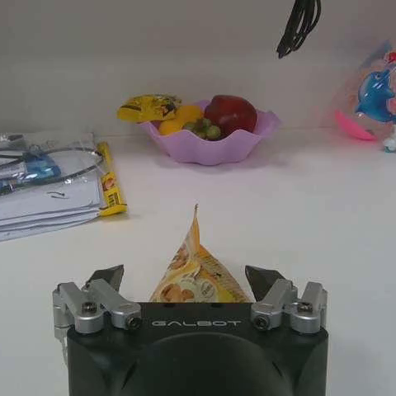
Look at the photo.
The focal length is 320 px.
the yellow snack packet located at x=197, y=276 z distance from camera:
20.3cm
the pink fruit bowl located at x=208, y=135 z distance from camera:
45.6cm
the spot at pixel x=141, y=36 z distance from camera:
53.8cm
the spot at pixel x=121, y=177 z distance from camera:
43.2cm
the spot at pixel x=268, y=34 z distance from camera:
56.9cm
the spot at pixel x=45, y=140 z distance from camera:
48.9cm
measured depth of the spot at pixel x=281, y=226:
33.8cm
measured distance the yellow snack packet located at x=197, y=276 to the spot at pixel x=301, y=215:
19.4cm
